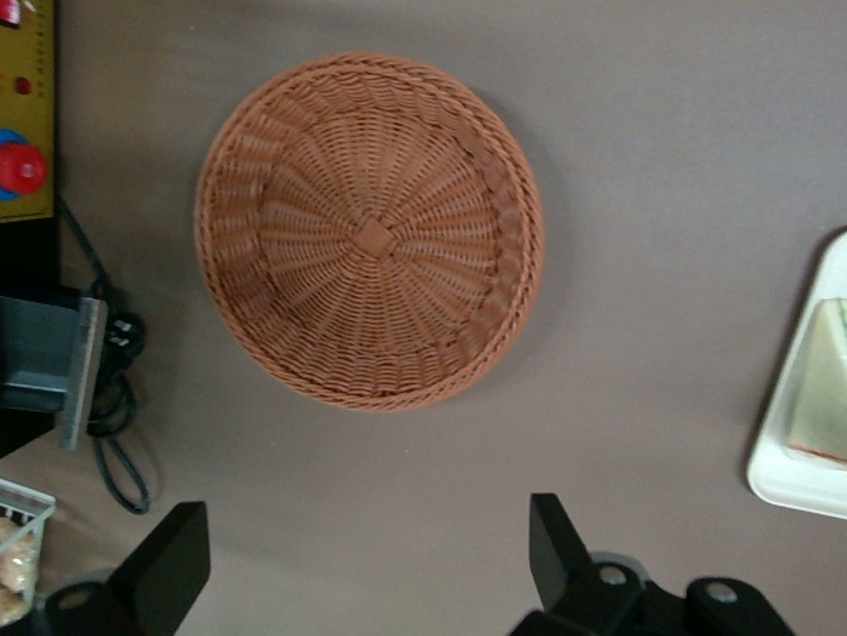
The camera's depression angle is 72°.
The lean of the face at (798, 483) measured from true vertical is 89°.
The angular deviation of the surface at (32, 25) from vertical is 3°.
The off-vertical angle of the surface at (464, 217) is 85°.
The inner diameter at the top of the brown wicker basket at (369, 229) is 10.8 inches.
